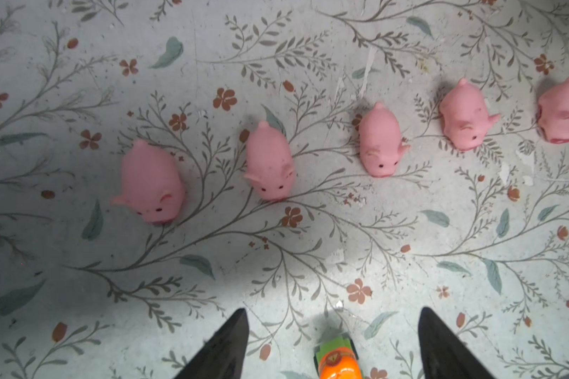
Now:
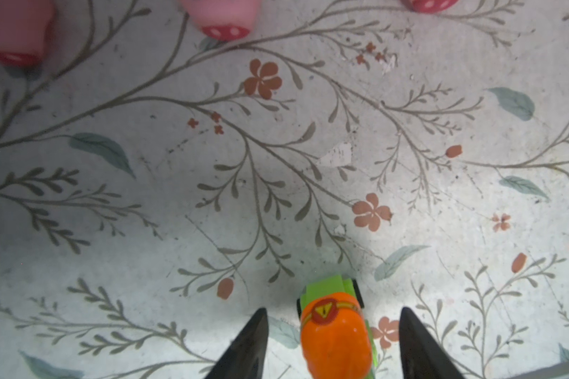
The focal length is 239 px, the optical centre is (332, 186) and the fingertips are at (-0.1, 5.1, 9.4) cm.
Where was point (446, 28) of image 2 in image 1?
[391, 182]
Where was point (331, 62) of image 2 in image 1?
[330, 204]
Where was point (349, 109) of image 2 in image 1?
[341, 229]
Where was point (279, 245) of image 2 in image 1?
[301, 318]
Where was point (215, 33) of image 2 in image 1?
[268, 195]
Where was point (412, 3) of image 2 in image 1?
[371, 172]
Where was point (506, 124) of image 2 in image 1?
[434, 230]
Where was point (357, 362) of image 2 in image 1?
out of view
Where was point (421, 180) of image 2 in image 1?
[387, 268]
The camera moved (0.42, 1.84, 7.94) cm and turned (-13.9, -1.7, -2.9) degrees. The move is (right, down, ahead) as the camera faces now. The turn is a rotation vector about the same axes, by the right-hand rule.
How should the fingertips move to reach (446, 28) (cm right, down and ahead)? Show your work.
Same point in image 1: (391, 182)
Lens distortion: small, but non-square pixels can throw off triangulation
Depth by eye ≈ 10.4 cm
Right of the camera ≈ 5.0 cm
Down from the camera ≈ -6.5 cm
From the fingertips = (right, down, depth) - fingertips = (5.0, -6.5, 10.4) - (-0.1, 5.1, 9.4) = (5.1, -11.6, 1.0) cm
Between the fingers? no
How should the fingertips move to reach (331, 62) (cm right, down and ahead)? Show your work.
Same point in image 1: (330, 204)
Lens distortion: small, but non-square pixels can throw off triangulation
Depth by eye ≈ 10.2 cm
Right of the camera ≈ 0.0 cm
Down from the camera ≈ -4.9 cm
From the fingertips = (right, down, depth) - fingertips = (0.0, -4.9, 10.2) - (-0.1, 5.1, 9.4) = (0.1, -10.0, 0.8) cm
Between the fingers? no
